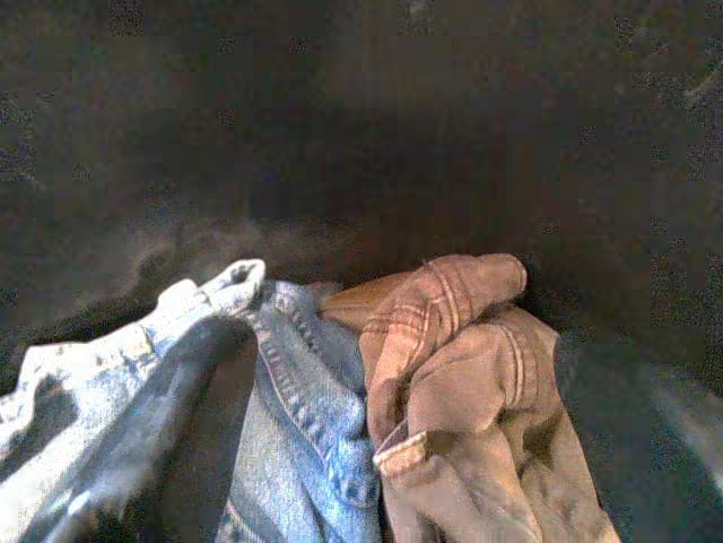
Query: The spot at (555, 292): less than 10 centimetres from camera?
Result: Nope
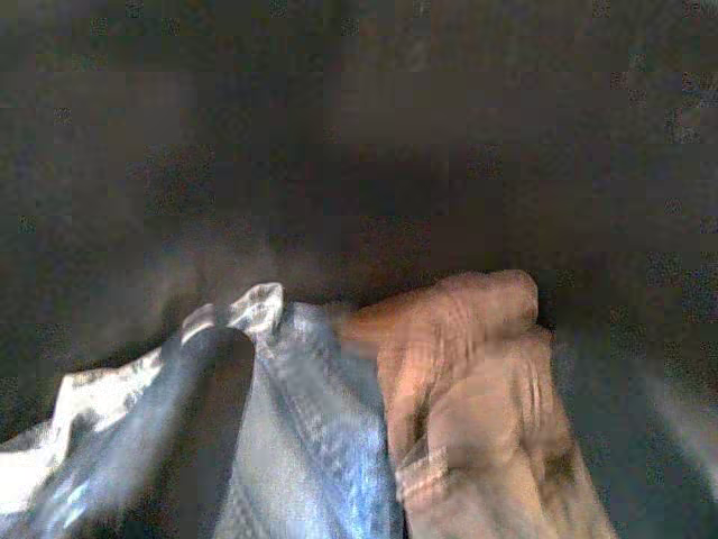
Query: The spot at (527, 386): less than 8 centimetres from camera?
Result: Nope
